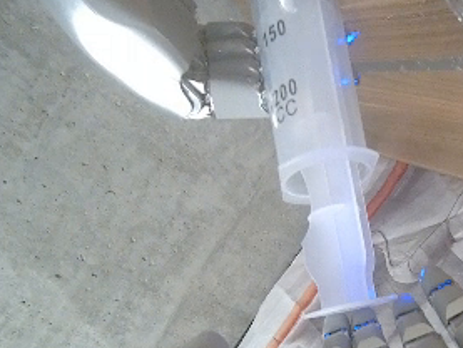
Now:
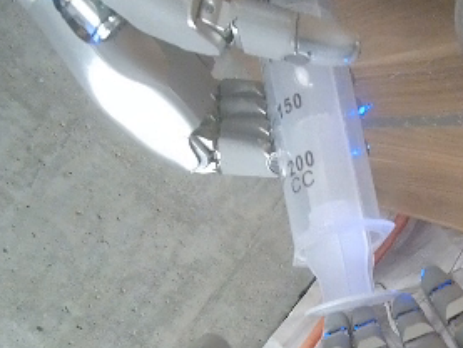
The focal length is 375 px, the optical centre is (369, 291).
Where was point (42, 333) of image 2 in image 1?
[61, 281]
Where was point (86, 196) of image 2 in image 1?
[90, 147]
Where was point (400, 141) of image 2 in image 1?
[396, 86]
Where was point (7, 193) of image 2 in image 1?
[15, 144]
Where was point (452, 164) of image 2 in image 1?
[446, 110]
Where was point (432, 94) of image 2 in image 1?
[424, 37]
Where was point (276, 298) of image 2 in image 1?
[279, 247]
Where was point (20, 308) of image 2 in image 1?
[39, 257]
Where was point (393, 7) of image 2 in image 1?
out of view
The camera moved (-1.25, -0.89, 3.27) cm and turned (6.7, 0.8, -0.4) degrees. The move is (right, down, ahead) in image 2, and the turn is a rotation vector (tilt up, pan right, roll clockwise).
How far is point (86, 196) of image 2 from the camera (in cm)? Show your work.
Same point in image 1: (90, 147)
Lens distortion: small, but non-square pixels can throw off triangulation
Depth ~ 65.6 cm
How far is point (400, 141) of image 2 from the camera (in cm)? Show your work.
Same point in image 1: (396, 86)
Lens distortion: small, but non-square pixels can throw off triangulation
Depth ~ 57.4 cm
